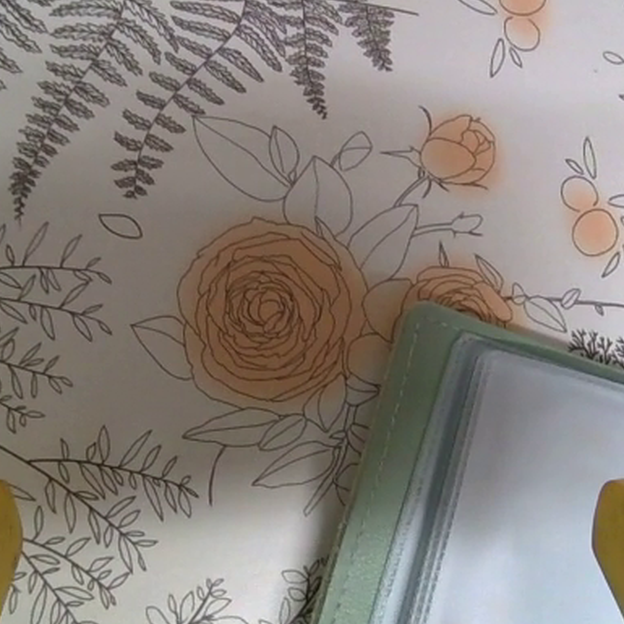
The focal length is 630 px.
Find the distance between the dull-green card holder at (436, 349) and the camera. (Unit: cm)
14.0
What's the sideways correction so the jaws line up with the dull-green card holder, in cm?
2.4 right
